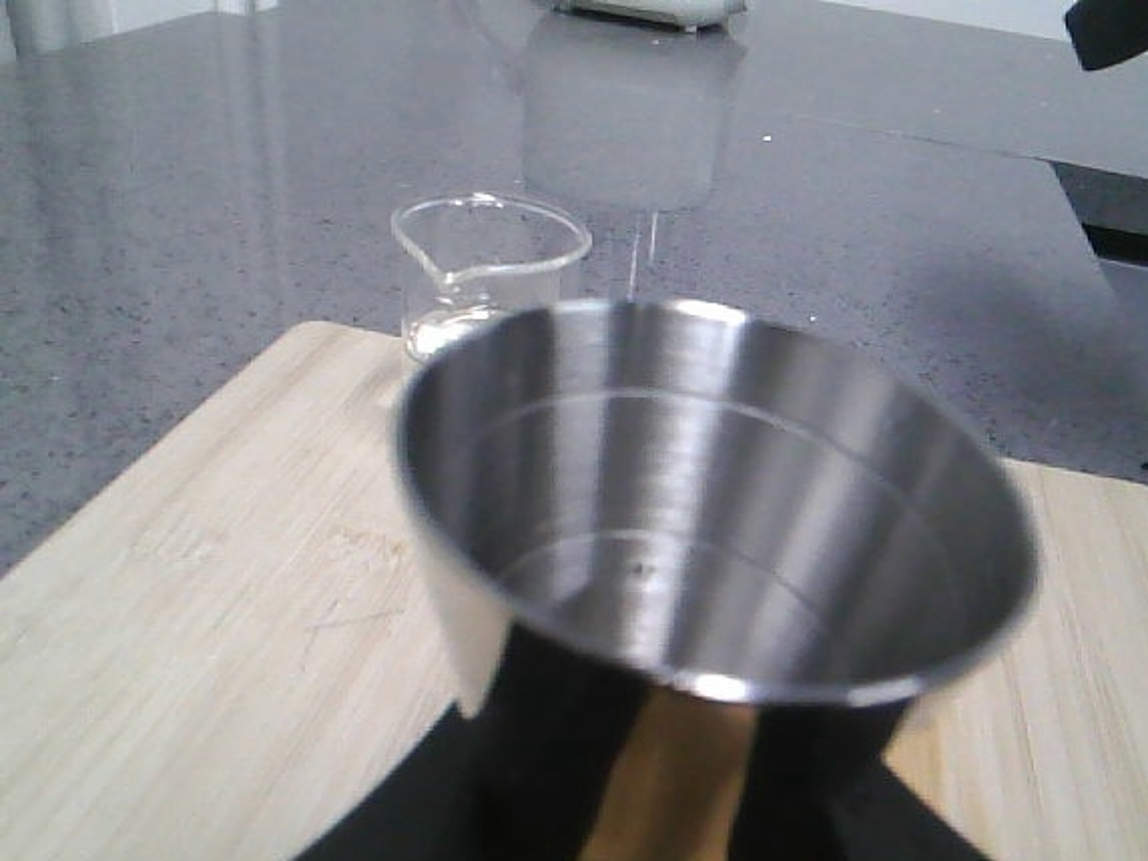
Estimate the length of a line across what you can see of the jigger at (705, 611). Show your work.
Actual size: about 4.0 cm
Edge pixels: (455, 670), (1029, 536)
Size in the image = sqrt((1029 - 455)^2 + (670 - 536)^2) = 589 px
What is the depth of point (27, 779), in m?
0.173
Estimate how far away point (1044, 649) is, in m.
0.233
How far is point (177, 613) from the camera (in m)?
0.210
